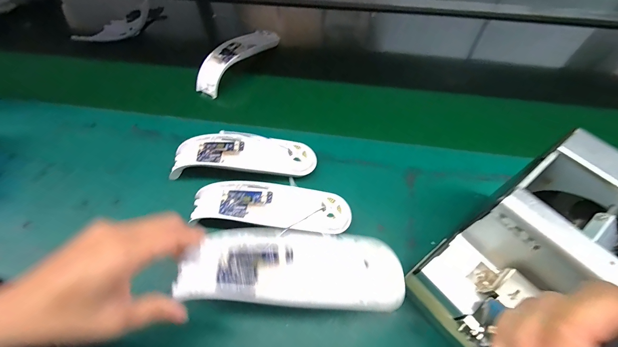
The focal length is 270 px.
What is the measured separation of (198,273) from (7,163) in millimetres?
403

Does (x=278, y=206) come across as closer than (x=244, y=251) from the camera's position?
No

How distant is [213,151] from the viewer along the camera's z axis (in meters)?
0.36

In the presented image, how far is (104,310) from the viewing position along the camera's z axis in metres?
0.19

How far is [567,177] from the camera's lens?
23.8cm

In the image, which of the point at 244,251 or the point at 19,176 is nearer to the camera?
the point at 244,251

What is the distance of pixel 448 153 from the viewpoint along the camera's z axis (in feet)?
1.27

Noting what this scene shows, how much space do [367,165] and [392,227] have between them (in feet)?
0.29

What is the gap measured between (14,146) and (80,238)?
0.38 meters

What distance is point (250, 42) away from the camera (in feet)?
1.77

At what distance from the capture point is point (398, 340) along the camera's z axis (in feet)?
0.92

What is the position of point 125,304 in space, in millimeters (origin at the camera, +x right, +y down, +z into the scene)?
(-131, 94, 196)

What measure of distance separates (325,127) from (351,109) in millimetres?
59

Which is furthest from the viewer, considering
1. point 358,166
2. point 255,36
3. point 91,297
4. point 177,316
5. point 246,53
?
point 255,36

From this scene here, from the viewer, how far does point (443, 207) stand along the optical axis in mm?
358

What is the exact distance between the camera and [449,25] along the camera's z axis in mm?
1392

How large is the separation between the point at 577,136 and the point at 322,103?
0.37m

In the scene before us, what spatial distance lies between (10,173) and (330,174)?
1.550 feet

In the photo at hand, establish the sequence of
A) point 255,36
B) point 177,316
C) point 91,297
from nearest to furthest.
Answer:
point 91,297 < point 177,316 < point 255,36

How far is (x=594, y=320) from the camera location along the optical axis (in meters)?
0.11

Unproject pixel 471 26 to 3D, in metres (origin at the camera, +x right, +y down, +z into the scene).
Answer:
(0.830, -0.750, 1.395)

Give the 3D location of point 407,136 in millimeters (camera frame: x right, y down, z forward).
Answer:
(166, -63, 461)

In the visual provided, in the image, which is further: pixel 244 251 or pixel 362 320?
pixel 362 320
